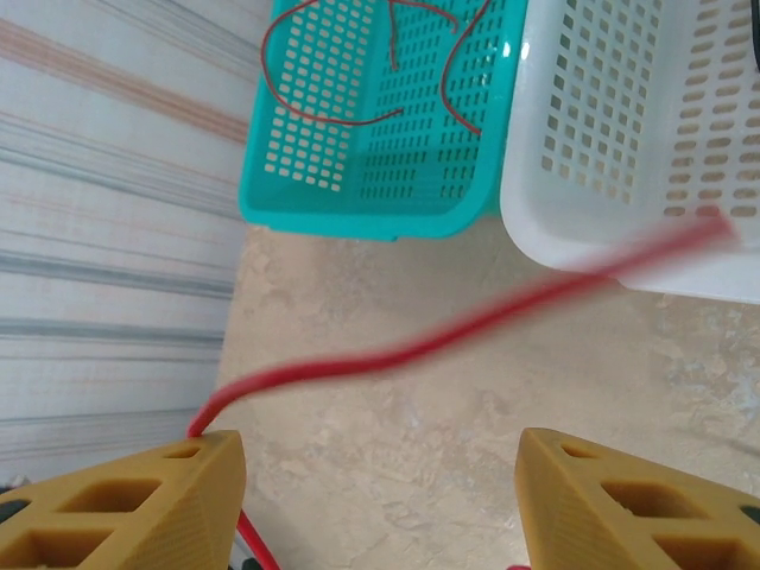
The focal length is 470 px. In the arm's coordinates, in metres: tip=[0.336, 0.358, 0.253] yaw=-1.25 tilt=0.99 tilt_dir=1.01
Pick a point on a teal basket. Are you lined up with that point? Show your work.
Teal basket: pixel (410, 175)
Going straight down, the gripper lands at: (677, 415)
Error right in the image ≈ -0.178 m
Error up in the image ≈ 0.200 m
Image right, in the arm's axes = (cos(yaw), sin(yaw)) = (cos(-1.25), sin(-1.25)) = (0.315, -0.949)
Image up, in the arm's axes = (-sin(yaw), cos(yaw)) = (0.949, 0.315)
Move = error right * image right + error up * image up = -0.178 * (0.315, -0.949) + 0.200 * (0.949, 0.315) = (0.134, 0.232) m
Target = tip + move = (0.336, 0.358) + (0.134, 0.232) = (0.470, 0.590) m
Length of the move = sqrt(0.134^2 + 0.232^2) = 0.268 m
Lined up (within 0.02 m)? 0.268 >= 0.02, so no
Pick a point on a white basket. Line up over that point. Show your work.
White basket: pixel (634, 125)
Going straight down, the gripper lands at: (677, 415)
Error right in the image ≈ 0.006 m (measured in the arm's xy plane; from this camera angle, the point appears left of the landing spot)
Error up in the image ≈ 0.162 m
Image right, in the arm's axes = (cos(yaw), sin(yaw)) = (cos(-1.25), sin(-1.25)) = (0.315, -0.949)
Image up, in the arm's axes = (-sin(yaw), cos(yaw)) = (0.949, 0.315)
Move = error right * image right + error up * image up = 0.006 * (0.315, -0.949) + 0.162 * (0.949, 0.315) = (0.156, 0.045) m
Target = tip + move = (0.336, 0.358) + (0.156, 0.045) = (0.492, 0.403) m
Length of the move = sqrt(0.156^2 + 0.045^2) = 0.162 m
Lined up before moving (within 0.02 m)? 0.162 >= 0.02, so no
